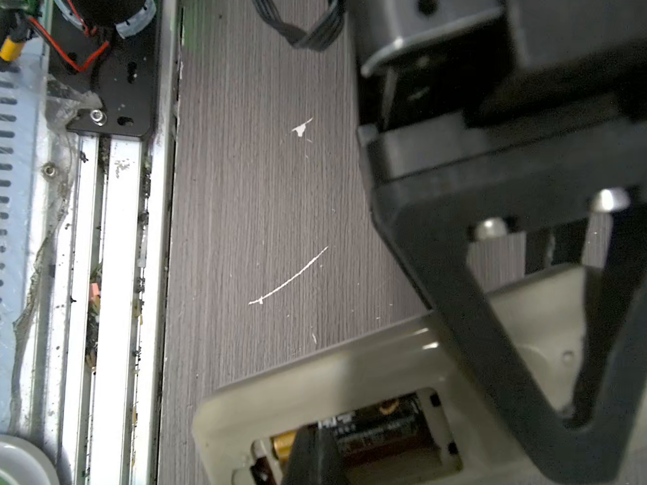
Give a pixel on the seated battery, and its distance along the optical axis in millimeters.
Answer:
[378,432], 93 millimeters

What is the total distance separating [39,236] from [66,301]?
47mm

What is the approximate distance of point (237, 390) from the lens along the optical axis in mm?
98

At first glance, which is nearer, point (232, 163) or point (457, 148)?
point (457, 148)

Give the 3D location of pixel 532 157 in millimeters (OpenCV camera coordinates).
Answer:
(38, -14, 62)

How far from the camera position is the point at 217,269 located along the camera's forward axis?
26.2 centimetres

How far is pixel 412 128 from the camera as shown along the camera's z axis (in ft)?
0.214

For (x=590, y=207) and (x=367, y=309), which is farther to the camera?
(x=367, y=309)

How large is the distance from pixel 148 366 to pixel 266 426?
0.637 ft

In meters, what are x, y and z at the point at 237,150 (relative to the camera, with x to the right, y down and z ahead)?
(-0.072, -0.071, 0.274)

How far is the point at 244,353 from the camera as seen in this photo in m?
0.261

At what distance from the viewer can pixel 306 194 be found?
0.931 ft

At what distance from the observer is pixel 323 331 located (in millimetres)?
277

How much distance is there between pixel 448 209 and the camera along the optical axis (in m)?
0.065

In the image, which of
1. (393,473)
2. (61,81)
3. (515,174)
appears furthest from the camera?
(61,81)

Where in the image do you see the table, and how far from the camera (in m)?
(262, 188), 0.276 m

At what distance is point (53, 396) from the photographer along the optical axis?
22.5 cm

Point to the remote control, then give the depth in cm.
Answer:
(373, 366), 9.0 cm

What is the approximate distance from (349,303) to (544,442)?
0.688ft

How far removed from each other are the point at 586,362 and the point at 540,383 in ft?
0.037
